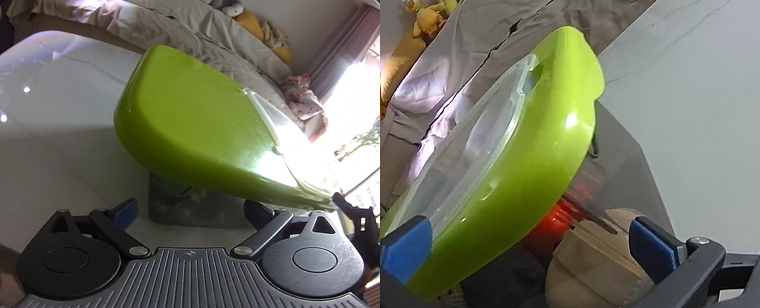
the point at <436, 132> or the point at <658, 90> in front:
The point at <658, 90>.
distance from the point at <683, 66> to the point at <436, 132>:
1.187 m.
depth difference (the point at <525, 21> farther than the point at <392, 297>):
1.325 m.
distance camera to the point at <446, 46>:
1.625 m.
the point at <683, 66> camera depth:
0.393 m.
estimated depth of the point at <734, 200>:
0.233 m.
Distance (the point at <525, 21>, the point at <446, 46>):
0.493 m.
